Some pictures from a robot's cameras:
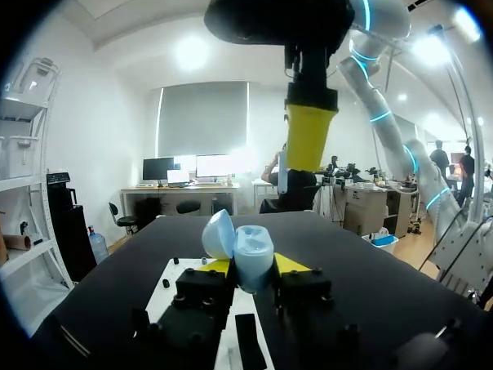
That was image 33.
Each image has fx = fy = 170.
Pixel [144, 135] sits 2.5 m from the camera.
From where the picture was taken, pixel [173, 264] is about 0.3 m away.
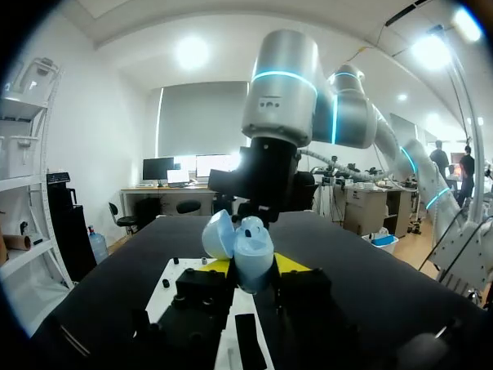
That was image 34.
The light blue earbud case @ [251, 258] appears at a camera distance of 0.1 m.
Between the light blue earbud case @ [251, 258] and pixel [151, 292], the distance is 0.2 m.
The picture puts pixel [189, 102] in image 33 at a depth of 2.5 m.
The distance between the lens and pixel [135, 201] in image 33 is 2.2 m.
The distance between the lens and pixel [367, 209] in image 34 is 1.4 m.
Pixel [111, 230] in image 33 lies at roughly 1.7 m from the camera.
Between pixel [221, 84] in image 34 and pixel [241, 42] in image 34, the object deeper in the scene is pixel [221, 84] in image 34.
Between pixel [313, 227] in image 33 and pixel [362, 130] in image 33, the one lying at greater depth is pixel [362, 130] in image 33.
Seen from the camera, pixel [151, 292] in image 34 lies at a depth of 0.2 m.
